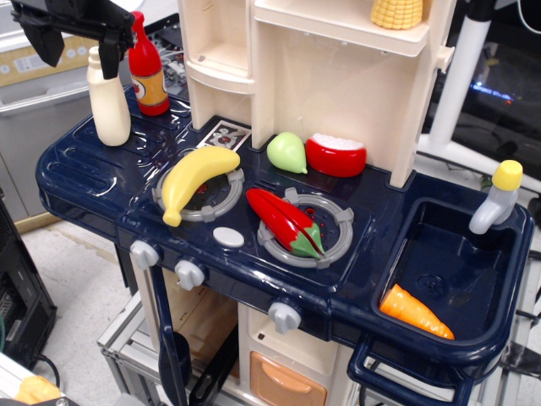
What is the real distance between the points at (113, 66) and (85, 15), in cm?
4.9
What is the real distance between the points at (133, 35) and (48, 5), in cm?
6.6
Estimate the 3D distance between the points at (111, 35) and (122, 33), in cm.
1.2
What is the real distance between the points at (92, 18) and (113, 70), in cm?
5.3
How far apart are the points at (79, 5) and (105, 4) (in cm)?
2.7
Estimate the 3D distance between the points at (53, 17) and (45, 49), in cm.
3.1
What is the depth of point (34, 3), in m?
0.402
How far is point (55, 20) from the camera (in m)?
0.421
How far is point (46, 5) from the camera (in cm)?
39.5
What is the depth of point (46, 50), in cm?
44.0
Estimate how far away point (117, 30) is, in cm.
41.7
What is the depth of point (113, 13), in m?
0.410
